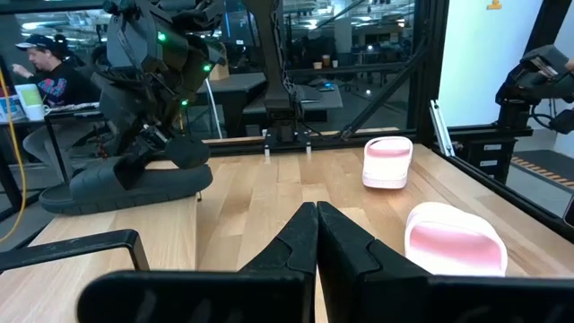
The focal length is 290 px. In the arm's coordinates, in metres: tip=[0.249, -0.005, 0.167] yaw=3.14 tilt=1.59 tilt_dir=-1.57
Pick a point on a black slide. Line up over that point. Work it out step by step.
Black slide: at (121, 187)
Where the gripper would land: below the picture
Offset right in the picture ≈ -0.249 m
Offset up in the picture ≈ 0.270 m
Picture right, in the arm's axes = (cos(yaw), sin(yaw)) = (cos(3.14), sin(3.14)) = (-1.000, 0.002)
Picture up, in the arm's axes = (-sin(yaw), cos(yaw)) = (-0.002, -1.000)
Move = offset right × picture right + offset up × picture up = -0.249 × (-1.000, 0.002) + 0.270 × (-0.002, -1.000) = (0.248, -0.270) m
Goal = tip + move = (0.249, -0.005) + (0.248, -0.270) = (0.497, -0.275) m
Length of the move = √(0.248² + (-0.270)²) = 0.367 m
Lined up already (within 0.02 m)? 0.367 ≥ 0.02, so no
